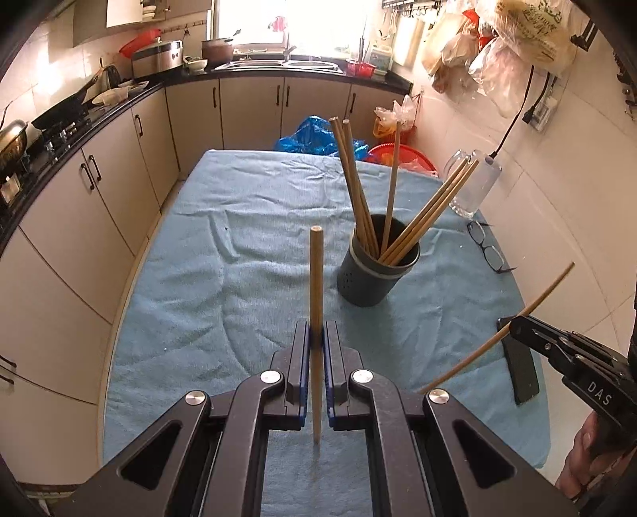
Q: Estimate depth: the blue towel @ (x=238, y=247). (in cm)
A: 35.1 centimetres
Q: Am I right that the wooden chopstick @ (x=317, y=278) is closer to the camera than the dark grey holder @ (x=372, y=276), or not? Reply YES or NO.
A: YES
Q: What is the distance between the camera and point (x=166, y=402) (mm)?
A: 207 millimetres
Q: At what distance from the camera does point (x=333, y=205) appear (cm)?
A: 43.7 centimetres
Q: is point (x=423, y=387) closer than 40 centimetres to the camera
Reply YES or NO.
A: YES
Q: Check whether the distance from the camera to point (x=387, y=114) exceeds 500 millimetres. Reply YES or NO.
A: YES
